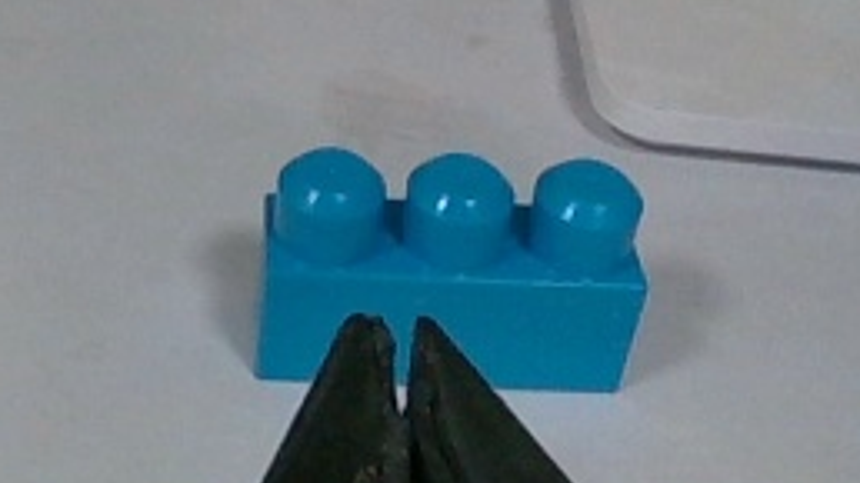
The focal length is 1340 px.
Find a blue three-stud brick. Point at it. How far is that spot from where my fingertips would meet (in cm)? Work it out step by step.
Where the fingertips would meet: at (384, 360), depth ~ 10.2 cm
Blue three-stud brick: at (451, 271), depth ~ 33.9 cm
Ahead = object depth - fingertip depth = 33.9 - 10.2 = 23.7 cm
Right of the fingertips ~ 4.1 cm
Down from the fingertips ~ 2.0 cm
Distance = sqrt(ahead**2 + right**2 + down**2) = sqrt(23.7**2 + 4.1**2 + 2.0**2) = 24.1 cm
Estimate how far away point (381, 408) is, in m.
0.086
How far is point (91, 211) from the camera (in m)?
0.418
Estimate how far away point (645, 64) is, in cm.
46.7
